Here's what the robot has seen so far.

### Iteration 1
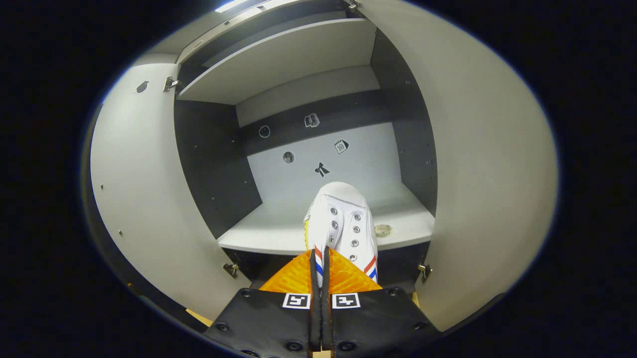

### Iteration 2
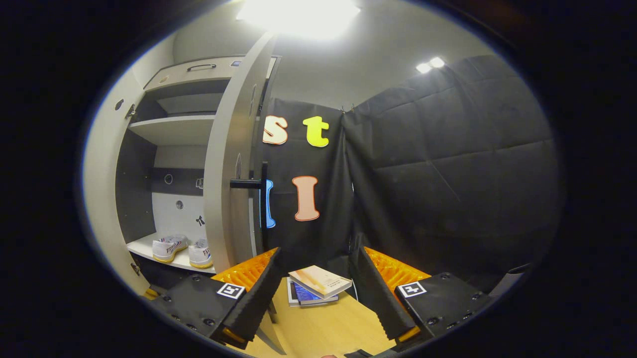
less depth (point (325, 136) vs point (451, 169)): Point (451, 169).
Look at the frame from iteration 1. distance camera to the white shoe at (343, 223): 15 cm.
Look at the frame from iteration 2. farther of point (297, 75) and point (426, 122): Point (297, 75).
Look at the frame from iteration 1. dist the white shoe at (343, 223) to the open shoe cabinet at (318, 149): 37 cm.
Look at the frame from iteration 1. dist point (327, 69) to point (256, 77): 22 cm.
